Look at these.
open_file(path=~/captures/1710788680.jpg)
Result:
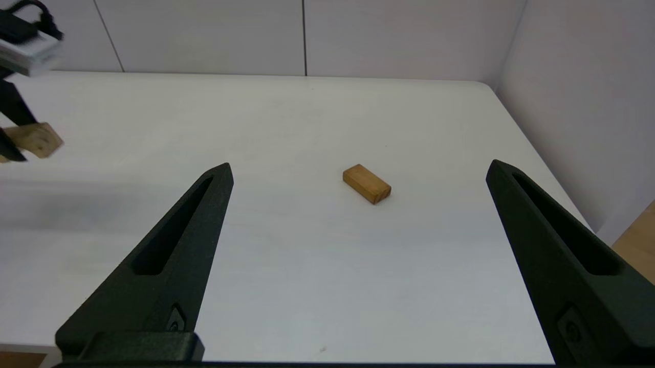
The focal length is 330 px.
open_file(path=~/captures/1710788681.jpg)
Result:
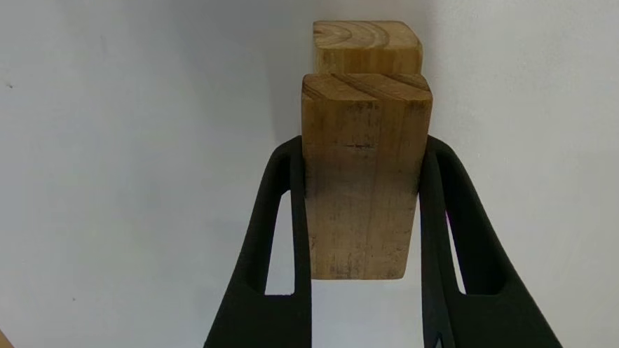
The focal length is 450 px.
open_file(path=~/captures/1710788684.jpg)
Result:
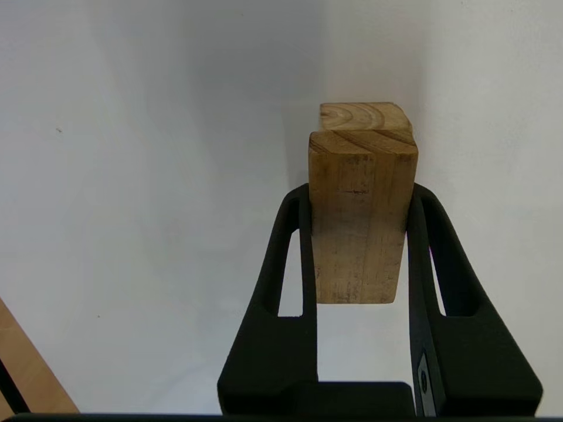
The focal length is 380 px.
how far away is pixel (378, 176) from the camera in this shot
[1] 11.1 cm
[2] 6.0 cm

[1]

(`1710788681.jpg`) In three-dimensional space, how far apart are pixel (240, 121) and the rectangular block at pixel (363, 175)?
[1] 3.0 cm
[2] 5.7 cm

[2]

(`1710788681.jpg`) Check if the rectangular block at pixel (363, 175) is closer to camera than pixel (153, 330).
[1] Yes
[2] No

[1]

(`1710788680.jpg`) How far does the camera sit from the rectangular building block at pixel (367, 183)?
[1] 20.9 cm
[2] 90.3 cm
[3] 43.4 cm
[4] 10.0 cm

[3]

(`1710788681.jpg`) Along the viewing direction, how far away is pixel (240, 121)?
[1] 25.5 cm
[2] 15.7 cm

[2]

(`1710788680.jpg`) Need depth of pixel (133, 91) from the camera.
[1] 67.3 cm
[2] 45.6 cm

[1]

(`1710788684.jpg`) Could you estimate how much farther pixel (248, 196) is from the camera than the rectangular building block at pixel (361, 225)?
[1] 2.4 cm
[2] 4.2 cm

[2]

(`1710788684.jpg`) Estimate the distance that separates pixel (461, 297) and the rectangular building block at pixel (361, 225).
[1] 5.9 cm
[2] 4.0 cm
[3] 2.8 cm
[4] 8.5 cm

[2]

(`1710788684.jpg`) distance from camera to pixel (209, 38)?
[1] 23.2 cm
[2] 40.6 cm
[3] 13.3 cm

[3]

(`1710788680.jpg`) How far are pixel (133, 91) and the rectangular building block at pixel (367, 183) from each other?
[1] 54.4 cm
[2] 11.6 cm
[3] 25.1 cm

[1]

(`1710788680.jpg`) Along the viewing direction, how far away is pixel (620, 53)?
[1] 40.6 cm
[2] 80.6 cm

[1]

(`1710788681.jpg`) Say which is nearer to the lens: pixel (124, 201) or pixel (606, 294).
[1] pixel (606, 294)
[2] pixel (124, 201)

[2]

